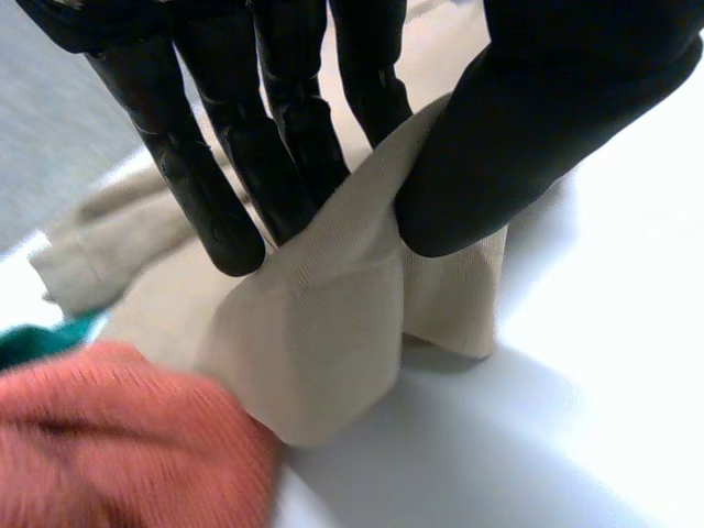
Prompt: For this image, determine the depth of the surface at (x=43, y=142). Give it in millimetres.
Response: About 569 mm

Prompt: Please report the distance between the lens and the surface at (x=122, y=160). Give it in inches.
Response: About 24.9 in

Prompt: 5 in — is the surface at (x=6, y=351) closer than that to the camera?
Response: No

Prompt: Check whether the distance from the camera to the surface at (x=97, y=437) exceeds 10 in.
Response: No

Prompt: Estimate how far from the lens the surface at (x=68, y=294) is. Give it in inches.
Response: About 11.8 in

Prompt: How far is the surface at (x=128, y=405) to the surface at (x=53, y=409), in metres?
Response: About 0.022 m

